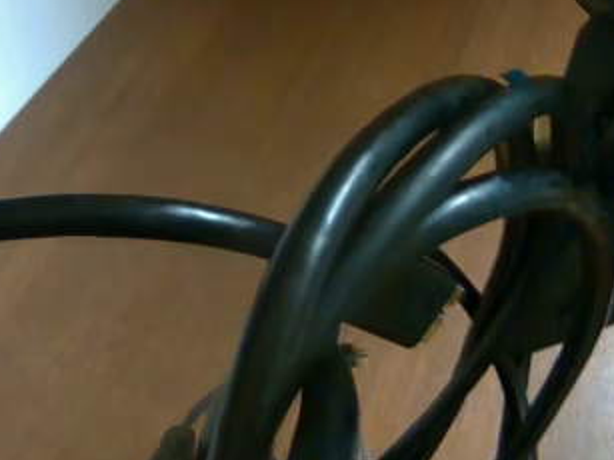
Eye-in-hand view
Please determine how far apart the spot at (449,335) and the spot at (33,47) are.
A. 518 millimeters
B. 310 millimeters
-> A.
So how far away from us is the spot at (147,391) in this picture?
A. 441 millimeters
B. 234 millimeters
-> A.
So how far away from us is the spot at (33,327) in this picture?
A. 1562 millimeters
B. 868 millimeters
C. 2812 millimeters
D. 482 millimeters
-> D.
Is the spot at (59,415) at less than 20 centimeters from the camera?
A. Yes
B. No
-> B.
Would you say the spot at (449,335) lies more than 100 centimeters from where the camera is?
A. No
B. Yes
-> A.
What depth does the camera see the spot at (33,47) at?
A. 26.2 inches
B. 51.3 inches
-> A.
